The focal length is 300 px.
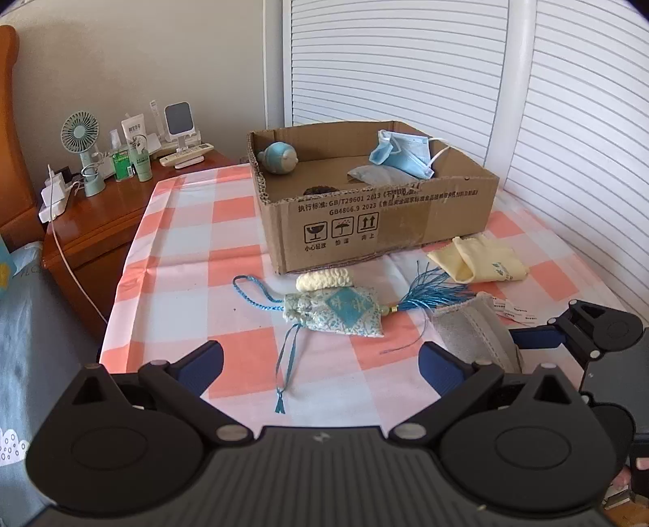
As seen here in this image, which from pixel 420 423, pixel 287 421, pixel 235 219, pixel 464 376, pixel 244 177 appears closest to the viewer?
pixel 420 423

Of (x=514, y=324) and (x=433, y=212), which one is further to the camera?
(x=433, y=212)

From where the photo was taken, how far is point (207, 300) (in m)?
0.258

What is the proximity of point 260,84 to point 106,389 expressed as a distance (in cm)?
107.5

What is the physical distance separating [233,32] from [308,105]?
366 mm

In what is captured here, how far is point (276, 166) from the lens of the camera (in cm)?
39.1

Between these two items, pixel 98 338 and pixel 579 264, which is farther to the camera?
pixel 98 338

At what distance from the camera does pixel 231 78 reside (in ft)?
2.664

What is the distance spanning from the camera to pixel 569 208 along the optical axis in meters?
0.377

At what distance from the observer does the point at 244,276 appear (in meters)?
0.279

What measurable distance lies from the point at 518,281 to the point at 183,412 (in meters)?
0.323

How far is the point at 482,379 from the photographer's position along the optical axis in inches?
3.23

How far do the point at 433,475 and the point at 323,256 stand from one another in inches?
9.38

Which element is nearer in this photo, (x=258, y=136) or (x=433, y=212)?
(x=433, y=212)

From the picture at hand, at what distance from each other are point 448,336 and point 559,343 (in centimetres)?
9.5

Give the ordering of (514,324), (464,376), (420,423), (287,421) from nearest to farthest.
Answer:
(420,423) < (464,376) < (287,421) < (514,324)

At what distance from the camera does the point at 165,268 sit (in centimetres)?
28.2

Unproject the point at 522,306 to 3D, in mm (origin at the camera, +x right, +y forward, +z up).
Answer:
(198, 248, -34)

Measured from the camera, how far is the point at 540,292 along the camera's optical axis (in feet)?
0.849

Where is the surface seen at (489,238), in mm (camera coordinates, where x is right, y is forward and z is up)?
(207, 328, 41)

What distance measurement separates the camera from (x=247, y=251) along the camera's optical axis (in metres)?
0.310

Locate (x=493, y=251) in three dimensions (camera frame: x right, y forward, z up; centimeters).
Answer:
(19.7, 30.5, 2.3)

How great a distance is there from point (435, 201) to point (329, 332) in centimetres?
16.0
